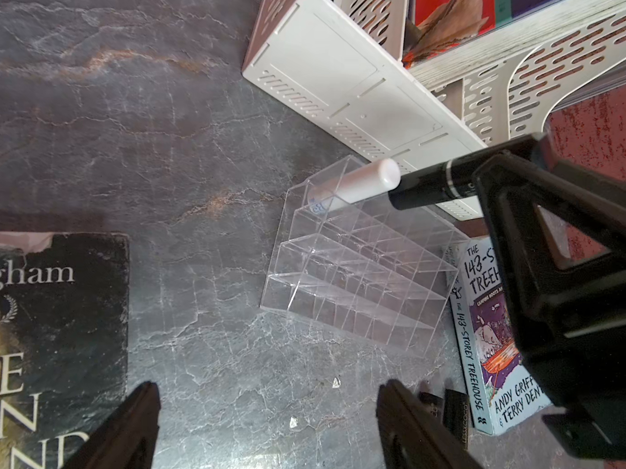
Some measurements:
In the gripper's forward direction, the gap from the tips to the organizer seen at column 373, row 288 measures 17 cm.
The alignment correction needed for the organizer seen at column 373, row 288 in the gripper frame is 10 cm to the right and 9 cm down.
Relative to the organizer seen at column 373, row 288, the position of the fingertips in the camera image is lower.
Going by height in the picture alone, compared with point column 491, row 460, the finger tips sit higher.
